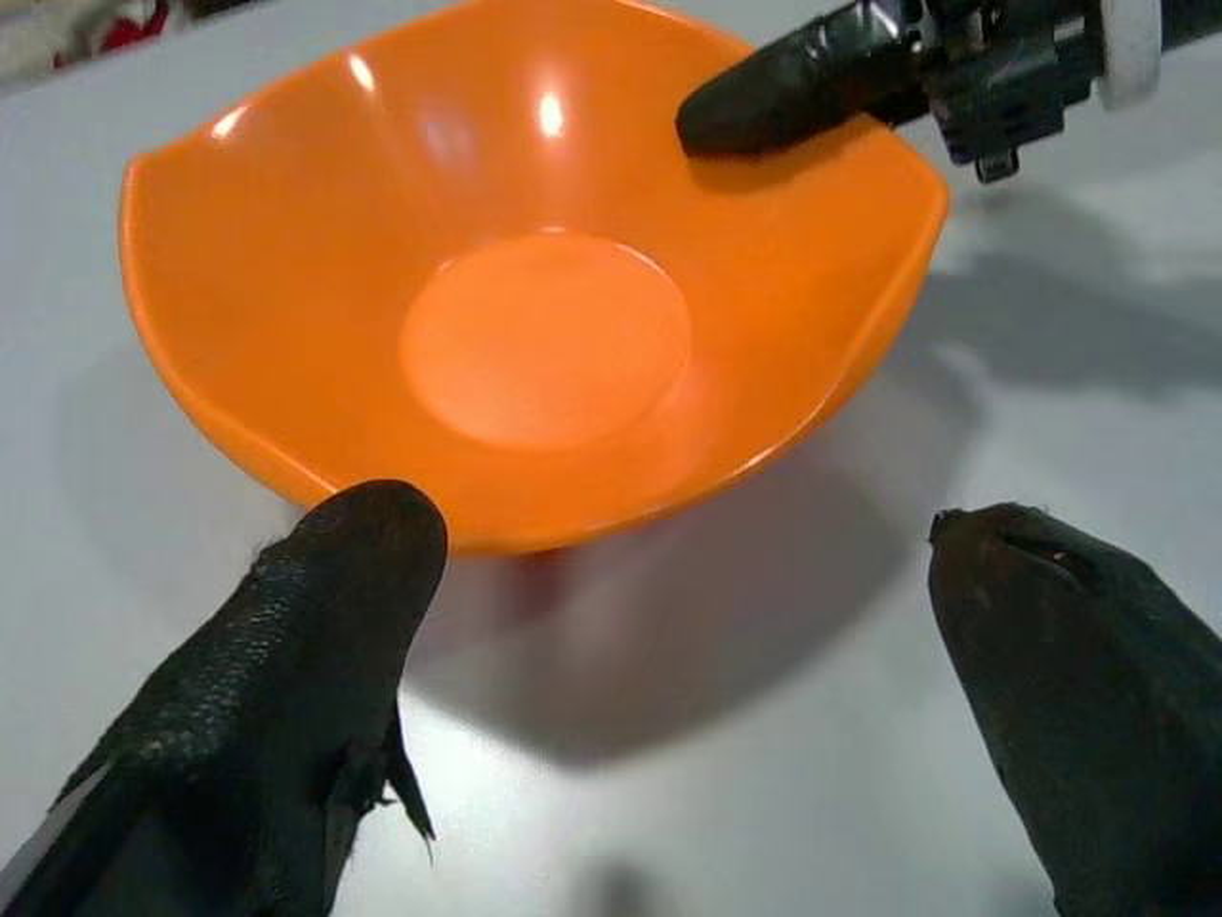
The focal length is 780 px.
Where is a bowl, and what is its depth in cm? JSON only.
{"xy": [537, 287], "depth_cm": 25.3}
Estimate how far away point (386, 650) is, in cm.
8.1
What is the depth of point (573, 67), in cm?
24.7
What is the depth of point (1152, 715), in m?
0.064
